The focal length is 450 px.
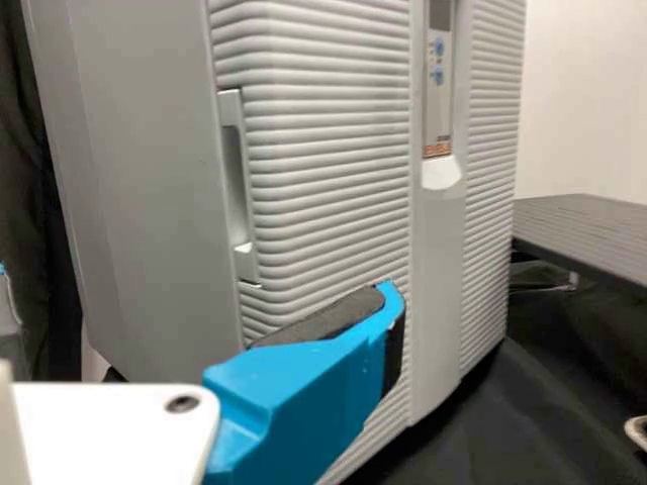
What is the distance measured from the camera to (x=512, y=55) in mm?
376

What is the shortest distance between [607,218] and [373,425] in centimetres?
36.8

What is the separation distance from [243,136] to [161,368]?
22.7cm

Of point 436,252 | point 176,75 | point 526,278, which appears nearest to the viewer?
point 176,75

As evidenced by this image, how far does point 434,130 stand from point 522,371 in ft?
0.877

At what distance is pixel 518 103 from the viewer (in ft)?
1.314

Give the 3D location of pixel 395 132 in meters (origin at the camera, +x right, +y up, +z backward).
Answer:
(0.047, 0.066, -0.282)

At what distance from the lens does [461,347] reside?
0.393 metres

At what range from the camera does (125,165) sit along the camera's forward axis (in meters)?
0.329

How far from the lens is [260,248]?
0.238 metres

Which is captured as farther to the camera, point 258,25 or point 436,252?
point 436,252

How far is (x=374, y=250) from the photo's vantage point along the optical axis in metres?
0.286

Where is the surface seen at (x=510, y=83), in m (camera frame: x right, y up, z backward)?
(0.158, 0.130, -0.382)

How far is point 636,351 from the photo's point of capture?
473 mm

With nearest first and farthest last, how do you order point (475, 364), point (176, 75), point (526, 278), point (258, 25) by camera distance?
1. point (258, 25)
2. point (176, 75)
3. point (475, 364)
4. point (526, 278)

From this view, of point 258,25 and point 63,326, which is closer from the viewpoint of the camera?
point 258,25

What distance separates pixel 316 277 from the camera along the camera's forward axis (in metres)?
0.255

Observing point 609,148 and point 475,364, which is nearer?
point 475,364

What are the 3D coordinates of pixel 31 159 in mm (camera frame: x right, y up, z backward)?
(-393, 109, -623)

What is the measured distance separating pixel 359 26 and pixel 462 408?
12.88 inches

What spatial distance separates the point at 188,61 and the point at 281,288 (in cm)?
13.0

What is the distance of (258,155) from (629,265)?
0.309m

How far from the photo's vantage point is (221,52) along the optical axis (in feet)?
0.725
